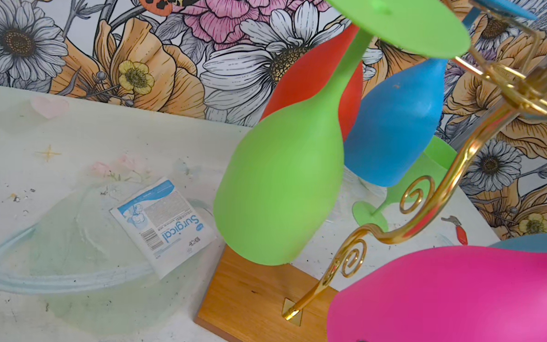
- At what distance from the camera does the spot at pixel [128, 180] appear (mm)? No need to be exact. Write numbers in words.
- Four hundred twenty-six millimetres
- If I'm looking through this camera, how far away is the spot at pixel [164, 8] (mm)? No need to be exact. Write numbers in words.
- Four hundred sixty-two millimetres
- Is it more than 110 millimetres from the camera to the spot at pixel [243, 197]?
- Yes
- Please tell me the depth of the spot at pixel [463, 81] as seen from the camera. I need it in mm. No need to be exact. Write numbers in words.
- Seven hundred sixty-seven millimetres
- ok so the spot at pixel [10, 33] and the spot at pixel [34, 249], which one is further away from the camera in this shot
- The spot at pixel [10, 33]
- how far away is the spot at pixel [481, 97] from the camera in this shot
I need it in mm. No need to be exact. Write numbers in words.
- Eight hundred twenty-six millimetres
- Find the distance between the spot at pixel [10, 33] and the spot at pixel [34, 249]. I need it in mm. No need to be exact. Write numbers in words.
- Three hundred nine millimetres
